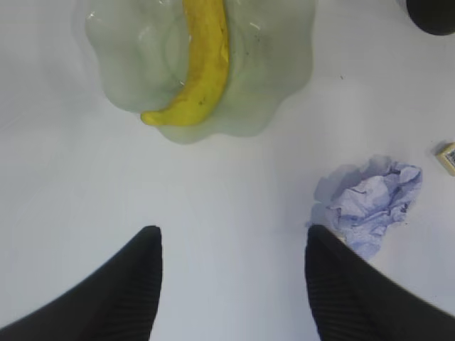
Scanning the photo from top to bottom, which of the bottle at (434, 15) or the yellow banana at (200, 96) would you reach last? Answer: the yellow banana
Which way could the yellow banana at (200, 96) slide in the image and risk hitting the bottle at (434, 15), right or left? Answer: right
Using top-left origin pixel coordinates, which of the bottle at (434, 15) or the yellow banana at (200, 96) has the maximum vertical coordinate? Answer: the yellow banana
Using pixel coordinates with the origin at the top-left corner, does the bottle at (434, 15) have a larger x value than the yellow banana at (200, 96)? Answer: yes
